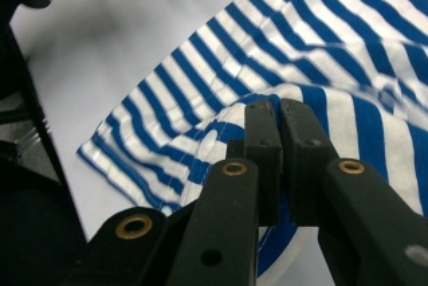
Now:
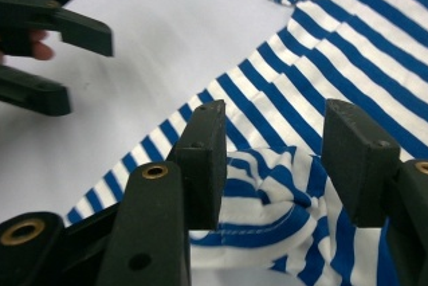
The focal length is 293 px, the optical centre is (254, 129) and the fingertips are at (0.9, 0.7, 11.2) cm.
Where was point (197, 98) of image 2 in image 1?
[226, 13]
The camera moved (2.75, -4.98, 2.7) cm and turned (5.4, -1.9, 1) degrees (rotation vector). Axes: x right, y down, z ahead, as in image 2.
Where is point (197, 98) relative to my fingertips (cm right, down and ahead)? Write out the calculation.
Same point in image 1: (226, 13)
Lens distortion: small
With the camera's turn undone = (226, 13) rotated by (-5.4, 1.9, -1) degrees = (235, 45)
Shift in y = 45 - 98 = -53 px
Pixels from centre = 45 - 129 = -84 px
Depth = (focal length × move down - pixels from centre × move ahead) / shift = (293 × (-4.98) - (-84) × 2.7) / (-53) = (-1459.14 - (-226.8)) / (-53) = -1232.34 / (-53) = 23.3 cm
Right of the camera = (x - centre x) × depth / focal length = (197 - 254) × 23.3 / 293 = -4.5 cm
Down from the camera = (y - centre y) × depth / focal length = (98 - 129) × 23.3 / 293 = -2.5 cm
Offset = (right, down, depth) - fingertips = (-4.5, -2.5, 23.3) - (0.9, 0.7, 11.2) = (-5.4, -3.2, 12.1) cm
Between the fingers? no
